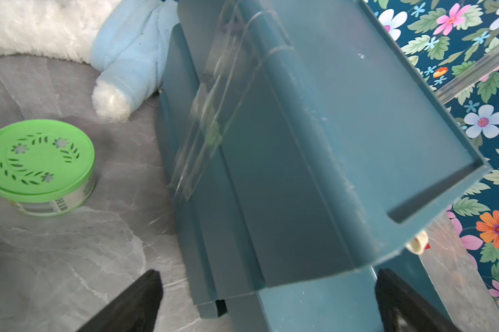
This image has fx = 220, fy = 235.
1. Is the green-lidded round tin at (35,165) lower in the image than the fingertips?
no
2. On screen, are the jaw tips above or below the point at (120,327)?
above
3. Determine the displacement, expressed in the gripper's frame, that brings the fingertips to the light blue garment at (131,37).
left 0.158 m, up 0.087 m, forward 0.214 m
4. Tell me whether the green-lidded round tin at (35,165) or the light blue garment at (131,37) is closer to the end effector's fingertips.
the green-lidded round tin
